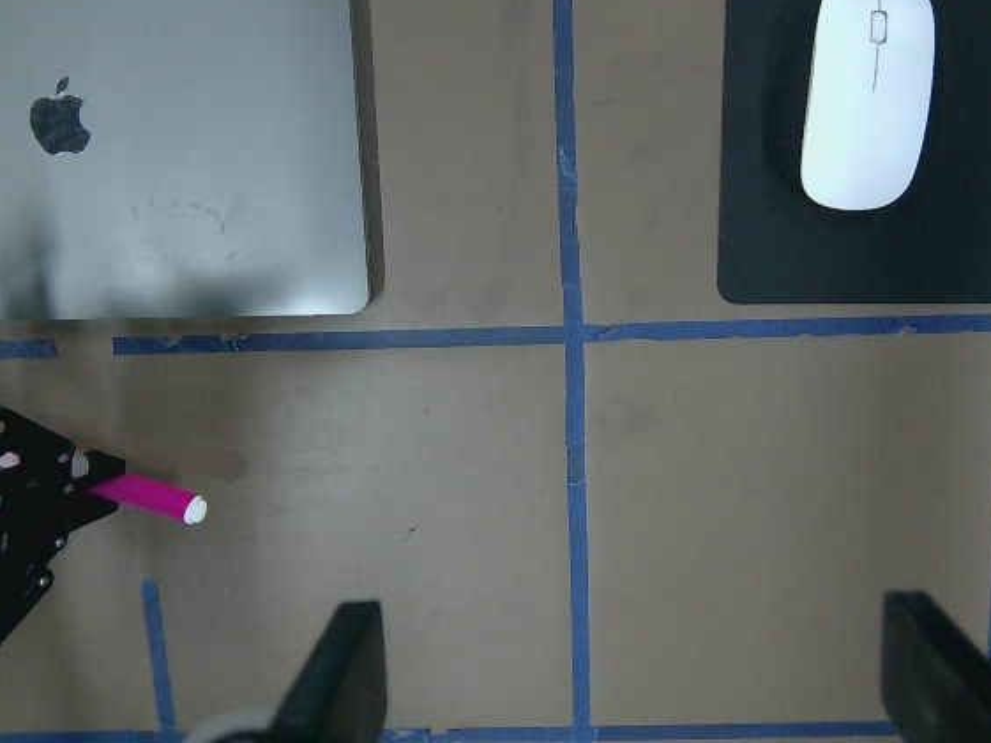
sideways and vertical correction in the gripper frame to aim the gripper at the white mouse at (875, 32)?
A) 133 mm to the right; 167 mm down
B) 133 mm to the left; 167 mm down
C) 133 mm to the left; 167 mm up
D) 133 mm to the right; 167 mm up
D) 133 mm to the right; 167 mm up

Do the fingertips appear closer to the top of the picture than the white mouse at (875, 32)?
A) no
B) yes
A) no

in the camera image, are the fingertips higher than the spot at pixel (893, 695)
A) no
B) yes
B) yes

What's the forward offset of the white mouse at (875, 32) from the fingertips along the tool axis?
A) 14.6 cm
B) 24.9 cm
B) 24.9 cm

